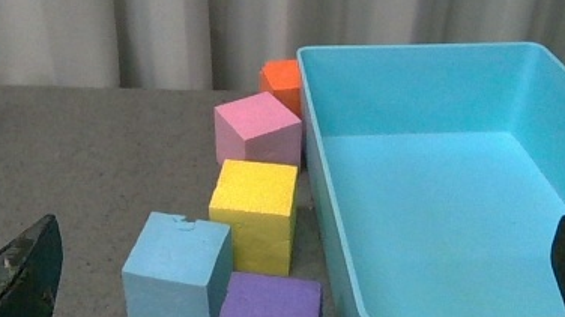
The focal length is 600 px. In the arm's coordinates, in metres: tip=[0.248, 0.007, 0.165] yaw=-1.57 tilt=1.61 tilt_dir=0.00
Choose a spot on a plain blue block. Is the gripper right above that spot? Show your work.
Plain blue block: pixel (176, 271)
Spot straight below the gripper: below the image
Gap right in the image ≈ -0.060 m
Gap up in the image ≈ 0.214 m
Image right, in the arm's axes = (cos(yaw), sin(yaw)) = (cos(-1.57), sin(-1.57)) = (0.001, -1.000)
Image up, in the arm's axes = (-sin(yaw), cos(yaw)) = (1.000, 0.001)
Move = gap right * image right + gap up * image up = -0.060 * (0.001, -1.000) + 0.214 * (1.000, 0.001) = (0.214, 0.060) m
New position = tip + move = (0.248, 0.007) + (0.214, 0.060) = (0.462, 0.067) m
Distance to move = sqrt(0.214^2 + 0.060^2) = 0.222 m
Lined up (within 0.02 m)? 0.222 >= 0.02, so no
